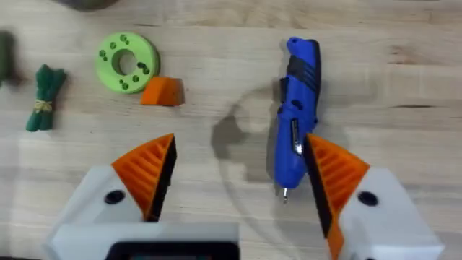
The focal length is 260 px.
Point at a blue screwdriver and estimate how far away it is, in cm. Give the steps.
Position in the image: (296, 116)
Edges: (291, 188), (304, 40)
Span in pixels = √((304 - 291)² + (188 - 40)²) = 149 px
True span ≈ 19.7 cm
Depth = focal length · true span / span in pixels = 260 · 19.7 / 149 = 34.4 cm
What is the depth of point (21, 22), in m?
0.407
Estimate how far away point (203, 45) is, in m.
0.389
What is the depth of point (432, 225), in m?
0.383
